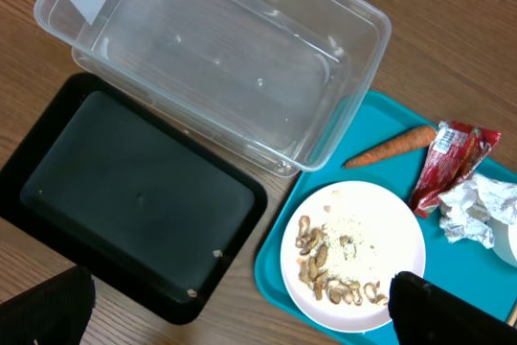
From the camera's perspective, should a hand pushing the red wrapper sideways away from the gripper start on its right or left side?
left
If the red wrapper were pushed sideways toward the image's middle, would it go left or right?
left
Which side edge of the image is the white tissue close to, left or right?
right
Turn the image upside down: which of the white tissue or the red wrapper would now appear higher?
the white tissue
